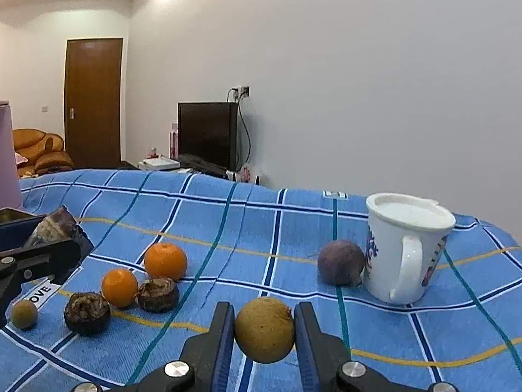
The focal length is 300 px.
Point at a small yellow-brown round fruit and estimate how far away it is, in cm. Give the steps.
Pixel: (264, 321)
Opposite edges: (264, 297), (264, 363)
Apparent span = 363 - 297 = 66 px
True span ≈ 2.6 cm
Distance from the camera = focal length × true span / apparent span = 300 × 2.6 / 66 = 11.8 cm
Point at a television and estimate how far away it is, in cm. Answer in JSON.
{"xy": [207, 125], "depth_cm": 199.4}
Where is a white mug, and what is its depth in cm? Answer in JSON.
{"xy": [410, 230], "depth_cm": 25.2}
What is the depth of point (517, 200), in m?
0.80
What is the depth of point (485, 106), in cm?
80.9
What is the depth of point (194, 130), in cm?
212.5
